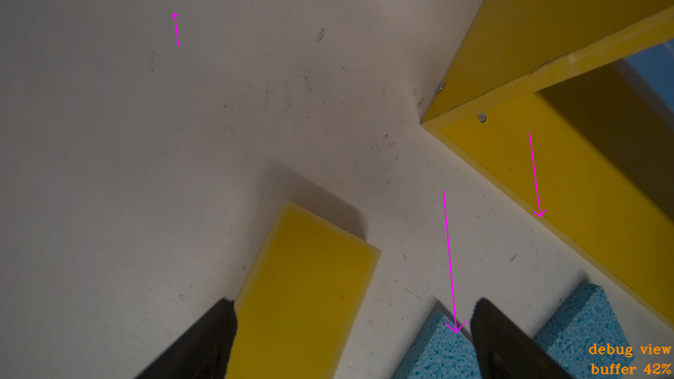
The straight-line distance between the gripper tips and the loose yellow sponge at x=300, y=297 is 68 mm.
